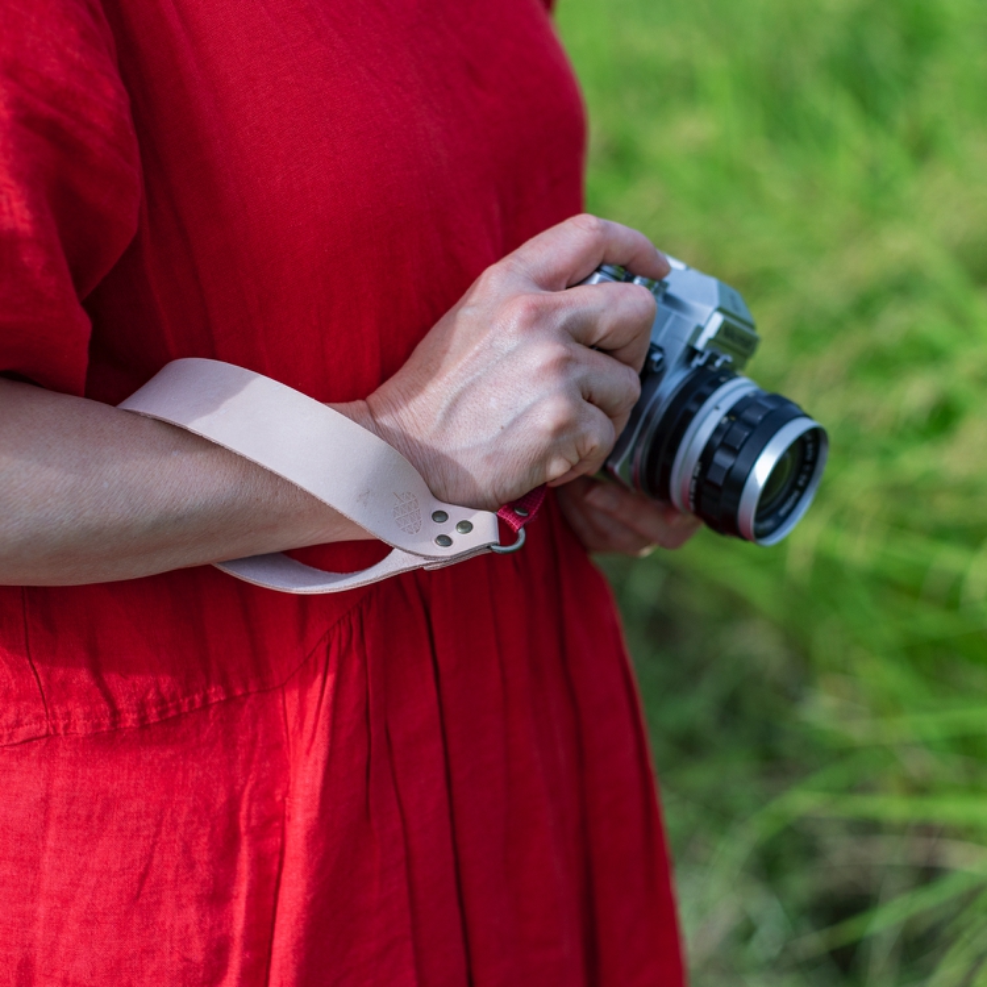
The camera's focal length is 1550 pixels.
Query: i need the depth for the vintage film camera
Roughly is fine.
Result: 71 cm
Query: farther from camera: pixel column 1, row 838 or the black lens barrel @ column 723, row 449?
Result: The black lens barrel @ column 723, row 449
Query: Say the depth of pixel column 603, row 799. Roughly is fine.
Result: 75 cm
Query: Now find how far pixel column 190, row 502 is from the black lens barrel @ column 723, row 449. Roughly is fine.
Result: 26 cm
Query: Range to pixel column 236, row 438? Roughly is fine.
Result: 56 cm
